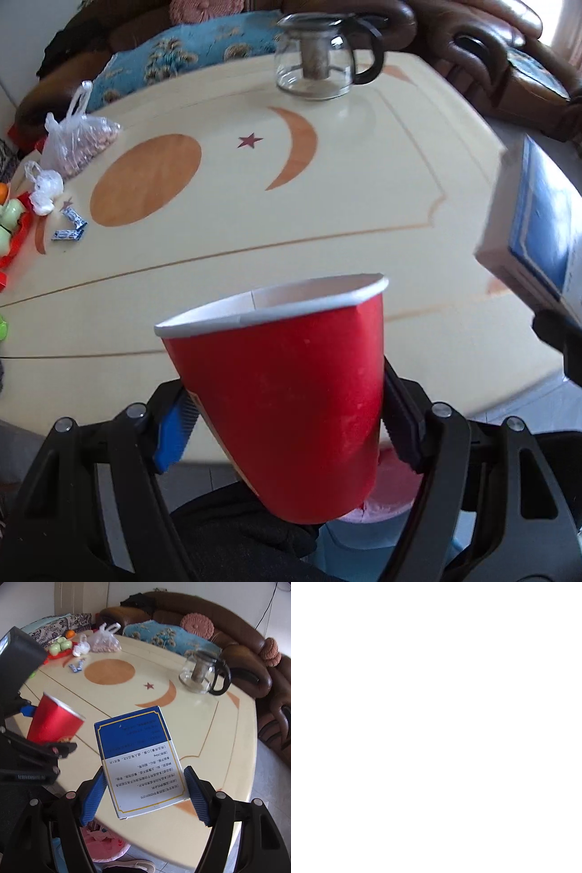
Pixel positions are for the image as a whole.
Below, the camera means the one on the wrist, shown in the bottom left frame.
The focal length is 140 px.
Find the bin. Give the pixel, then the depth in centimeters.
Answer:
(105, 846), 39.9 centimeters

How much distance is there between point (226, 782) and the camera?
30.0cm

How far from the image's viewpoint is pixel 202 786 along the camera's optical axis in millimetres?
81

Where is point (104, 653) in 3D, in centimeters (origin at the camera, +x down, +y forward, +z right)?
(-37.3, 59.1, -20.4)

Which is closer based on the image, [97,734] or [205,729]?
[97,734]

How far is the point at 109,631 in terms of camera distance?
1.744ft

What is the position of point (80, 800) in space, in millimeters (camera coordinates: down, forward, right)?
(44, 68, -40)

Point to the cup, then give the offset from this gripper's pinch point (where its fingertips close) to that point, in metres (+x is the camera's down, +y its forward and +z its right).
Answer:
(53, 723), offset (-0.047, 0.001, -0.103)

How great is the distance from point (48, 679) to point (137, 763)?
1.852 feet

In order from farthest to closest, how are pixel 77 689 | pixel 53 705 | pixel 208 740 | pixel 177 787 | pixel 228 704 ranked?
pixel 228 704 → pixel 77 689 → pixel 208 740 → pixel 53 705 → pixel 177 787

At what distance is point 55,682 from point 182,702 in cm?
47.8

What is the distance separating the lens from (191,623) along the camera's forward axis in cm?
108.4

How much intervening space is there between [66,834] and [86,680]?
0.499m

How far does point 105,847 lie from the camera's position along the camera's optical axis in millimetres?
382

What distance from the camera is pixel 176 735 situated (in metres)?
0.364

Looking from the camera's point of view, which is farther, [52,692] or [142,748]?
[52,692]

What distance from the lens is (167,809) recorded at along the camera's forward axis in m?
0.252

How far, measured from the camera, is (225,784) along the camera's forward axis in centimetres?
29.8

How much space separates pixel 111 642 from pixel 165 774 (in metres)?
0.675

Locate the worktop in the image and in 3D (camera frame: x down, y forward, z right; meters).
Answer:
(215, 738), at (0.033, 0.377, 0.209)
